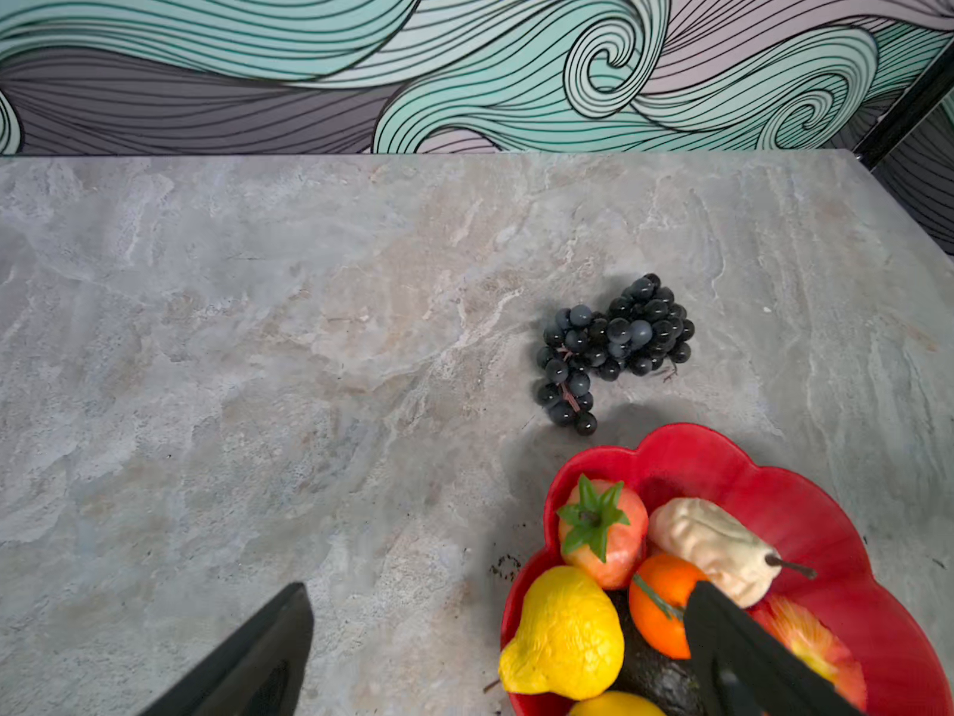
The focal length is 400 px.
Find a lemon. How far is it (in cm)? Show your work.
Location: (563, 654)
Edges: (518, 627), (623, 639)
Apparent size = √((623 - 518)² + (639 - 627)²) = 106 px
Actual size ≈ 5.1 cm
Depth = focal length · actual size / apparent size = 400 · 5.1 / 106 = 19.2 cm
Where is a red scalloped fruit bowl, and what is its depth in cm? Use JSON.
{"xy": [687, 460], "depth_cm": 29.2}
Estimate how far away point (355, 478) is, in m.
0.290
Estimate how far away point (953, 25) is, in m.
0.510
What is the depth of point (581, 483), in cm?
24.1
